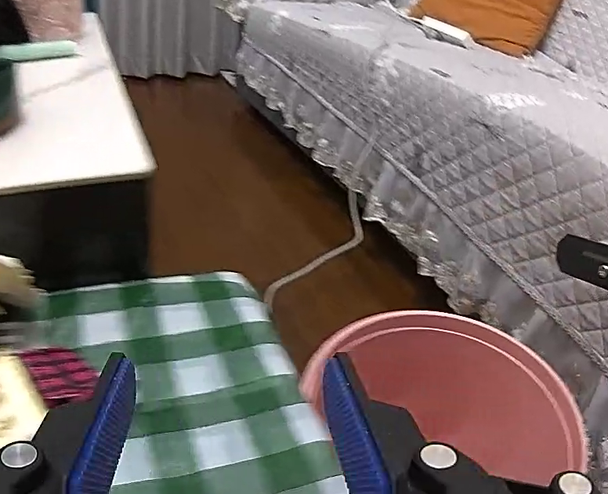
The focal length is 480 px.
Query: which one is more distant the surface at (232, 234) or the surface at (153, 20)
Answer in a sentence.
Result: Looking at the surface at (232, 234) and the surface at (153, 20), the one further back is the surface at (153, 20).
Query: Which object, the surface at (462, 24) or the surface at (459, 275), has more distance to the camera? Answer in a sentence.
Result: As for the surface at (462, 24) and the surface at (459, 275), the farther away is the surface at (462, 24).
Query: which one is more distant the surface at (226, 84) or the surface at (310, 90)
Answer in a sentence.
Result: Ranking the surface at (226, 84) and the surface at (310, 90) by depth, the farther comes out as the surface at (226, 84).
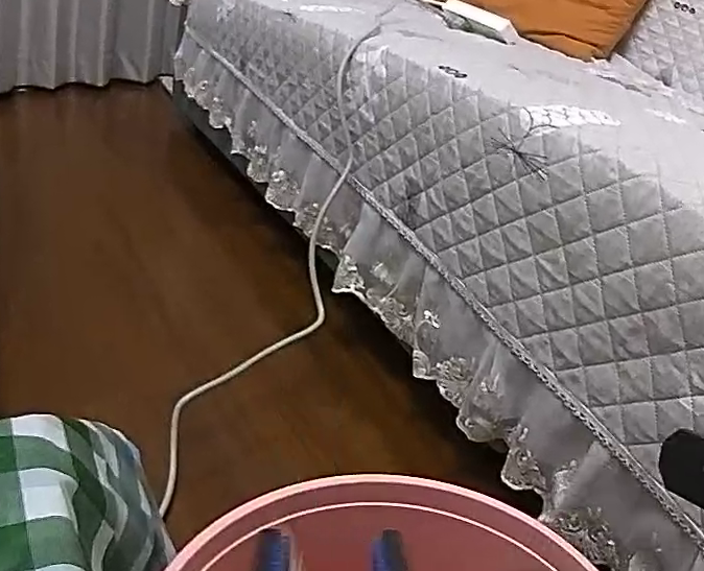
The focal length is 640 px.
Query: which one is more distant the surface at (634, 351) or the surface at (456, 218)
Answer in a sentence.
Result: Looking at the surface at (634, 351) and the surface at (456, 218), the one further back is the surface at (456, 218).
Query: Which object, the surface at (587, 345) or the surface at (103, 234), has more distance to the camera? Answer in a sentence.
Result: As for the surface at (587, 345) and the surface at (103, 234), the farther away is the surface at (103, 234).
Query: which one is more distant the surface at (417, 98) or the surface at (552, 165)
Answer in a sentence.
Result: Ranking the surface at (417, 98) and the surface at (552, 165) by depth, the farther comes out as the surface at (417, 98).
